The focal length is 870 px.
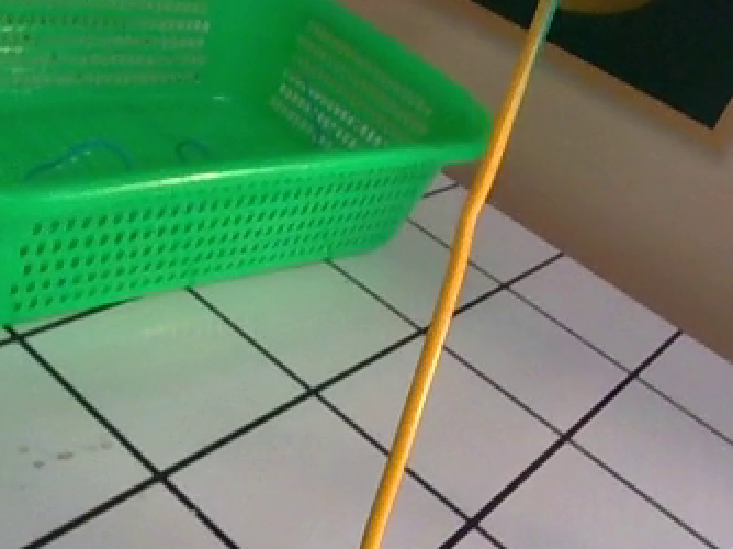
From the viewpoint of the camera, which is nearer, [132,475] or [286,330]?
[132,475]

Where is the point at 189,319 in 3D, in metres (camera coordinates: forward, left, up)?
(0.440, 0.090, -0.023)

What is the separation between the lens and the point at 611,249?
0.70 m

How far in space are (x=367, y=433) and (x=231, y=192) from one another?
13.1cm

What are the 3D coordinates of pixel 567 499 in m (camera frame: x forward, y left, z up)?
(0.423, -0.099, -0.111)

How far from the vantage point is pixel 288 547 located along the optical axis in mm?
341

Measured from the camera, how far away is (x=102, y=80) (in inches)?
23.19

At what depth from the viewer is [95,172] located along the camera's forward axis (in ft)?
1.70

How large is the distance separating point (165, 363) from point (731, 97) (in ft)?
1.46

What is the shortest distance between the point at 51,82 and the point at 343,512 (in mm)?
356

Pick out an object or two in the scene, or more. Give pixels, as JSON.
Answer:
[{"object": "thin yellow wire", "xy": [446, 323]}]

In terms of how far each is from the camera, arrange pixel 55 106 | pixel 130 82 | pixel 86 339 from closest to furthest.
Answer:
pixel 86 339 < pixel 55 106 < pixel 130 82

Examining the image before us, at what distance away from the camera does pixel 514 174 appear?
2.417ft

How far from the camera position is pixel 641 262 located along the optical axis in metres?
0.69

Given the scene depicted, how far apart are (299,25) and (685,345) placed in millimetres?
350

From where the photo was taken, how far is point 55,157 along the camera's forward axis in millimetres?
515

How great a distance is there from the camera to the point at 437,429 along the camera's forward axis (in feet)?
1.42

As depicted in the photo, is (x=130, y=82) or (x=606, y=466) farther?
(x=130, y=82)
